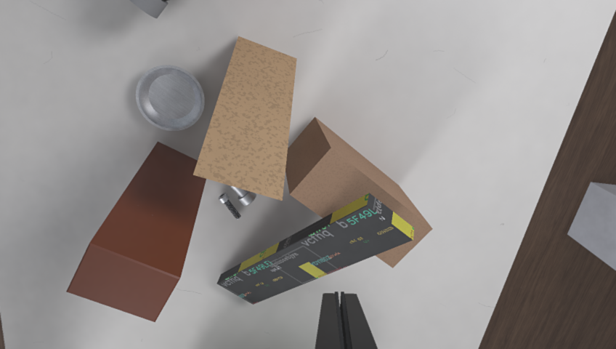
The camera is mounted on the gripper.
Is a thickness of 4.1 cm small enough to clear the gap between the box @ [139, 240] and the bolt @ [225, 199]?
no
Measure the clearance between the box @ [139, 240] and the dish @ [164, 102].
1.5 cm
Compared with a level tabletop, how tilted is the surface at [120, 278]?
0°
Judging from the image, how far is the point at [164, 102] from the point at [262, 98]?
10.5 cm
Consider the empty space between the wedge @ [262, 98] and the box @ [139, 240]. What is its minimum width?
5.1 cm
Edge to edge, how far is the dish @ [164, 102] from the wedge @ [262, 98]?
0.9 cm
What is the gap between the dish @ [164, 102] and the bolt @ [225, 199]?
7.1 cm
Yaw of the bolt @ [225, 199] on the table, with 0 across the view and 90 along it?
60°
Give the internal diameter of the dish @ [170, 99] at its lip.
5.1 cm
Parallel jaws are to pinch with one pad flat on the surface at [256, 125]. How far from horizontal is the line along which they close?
23°
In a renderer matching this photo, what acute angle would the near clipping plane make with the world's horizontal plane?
24°
